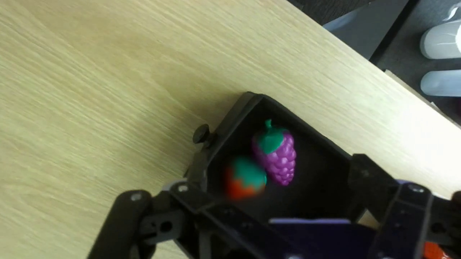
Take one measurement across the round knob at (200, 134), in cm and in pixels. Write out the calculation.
Physical span ~ 2.2 cm
Edge pixels: (193, 142), (208, 127)
Span in pixels = sqrt((208 - 193)**2 + (142 - 127)**2) = 21 px
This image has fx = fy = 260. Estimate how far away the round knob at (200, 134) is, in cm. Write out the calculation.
Depth = focal length * physical span / span in pixels = 260 * 2.2 / 21 = 27.2 cm
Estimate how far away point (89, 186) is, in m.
0.304
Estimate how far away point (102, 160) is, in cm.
30.1
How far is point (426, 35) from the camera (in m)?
0.526
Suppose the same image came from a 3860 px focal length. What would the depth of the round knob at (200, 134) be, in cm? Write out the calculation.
Depth = focal length * physical span / span in pixels = 3860 * 2.2 / 21 = 404.4 cm
